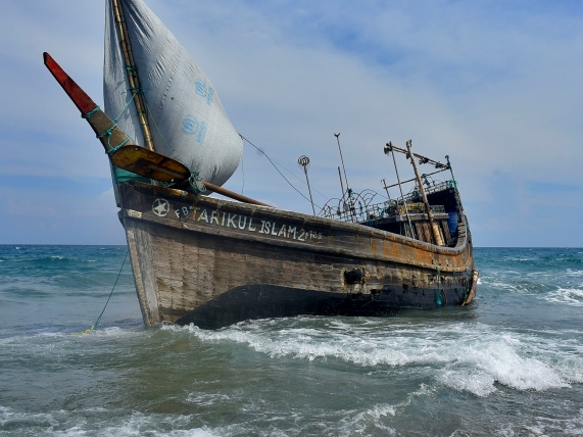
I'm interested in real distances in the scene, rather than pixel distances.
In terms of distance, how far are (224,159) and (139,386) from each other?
5.25m

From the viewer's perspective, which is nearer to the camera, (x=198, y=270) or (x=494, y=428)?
(x=494, y=428)

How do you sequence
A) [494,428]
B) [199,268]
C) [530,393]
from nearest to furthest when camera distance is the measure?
[494,428] < [530,393] < [199,268]

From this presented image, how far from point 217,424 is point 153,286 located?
470 cm

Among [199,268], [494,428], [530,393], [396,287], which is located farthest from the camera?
[396,287]

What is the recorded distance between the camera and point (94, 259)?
159ft

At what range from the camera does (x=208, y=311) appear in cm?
948

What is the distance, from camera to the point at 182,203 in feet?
29.8

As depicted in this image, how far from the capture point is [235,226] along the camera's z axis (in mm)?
9243

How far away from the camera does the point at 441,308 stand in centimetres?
1269

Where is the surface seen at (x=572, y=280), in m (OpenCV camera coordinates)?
(14.91, 3.28, 29.19)

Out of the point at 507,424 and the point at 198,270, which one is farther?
the point at 198,270

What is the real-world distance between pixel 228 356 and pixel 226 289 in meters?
2.05

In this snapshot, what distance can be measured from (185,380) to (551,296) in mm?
16683

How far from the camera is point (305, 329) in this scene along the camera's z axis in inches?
371

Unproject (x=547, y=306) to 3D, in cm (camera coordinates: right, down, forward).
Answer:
(738, 254, 1589)

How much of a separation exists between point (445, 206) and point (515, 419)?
13052mm

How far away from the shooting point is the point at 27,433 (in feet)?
15.5

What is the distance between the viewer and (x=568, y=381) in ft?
21.4

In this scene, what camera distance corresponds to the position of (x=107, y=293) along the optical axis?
2095cm

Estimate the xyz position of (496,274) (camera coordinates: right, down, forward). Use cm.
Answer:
(1237, 335, 3327)

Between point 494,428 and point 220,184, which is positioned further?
point 220,184

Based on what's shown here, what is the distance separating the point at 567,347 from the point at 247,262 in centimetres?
523
